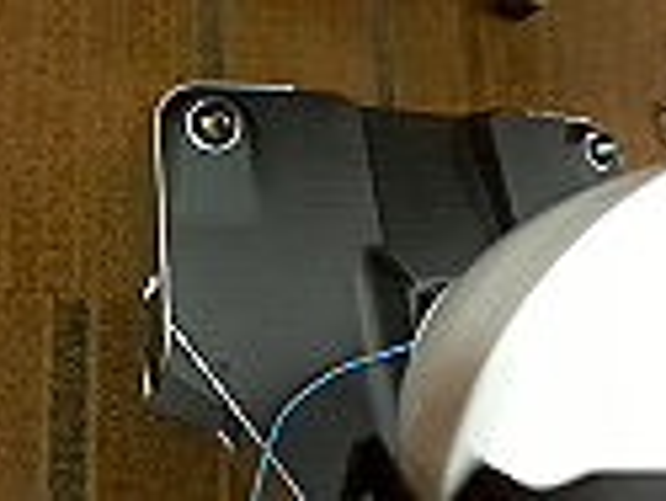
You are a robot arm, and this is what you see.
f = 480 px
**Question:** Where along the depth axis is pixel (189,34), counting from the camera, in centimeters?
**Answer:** Estimated at 76.7 cm.

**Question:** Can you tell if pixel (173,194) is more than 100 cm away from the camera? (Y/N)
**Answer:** N

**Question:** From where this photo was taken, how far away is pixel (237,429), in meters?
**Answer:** I'd say 0.416 m.

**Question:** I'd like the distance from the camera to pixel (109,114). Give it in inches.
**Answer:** Somewhere near 27.7 in.

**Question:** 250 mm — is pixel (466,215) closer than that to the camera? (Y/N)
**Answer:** N

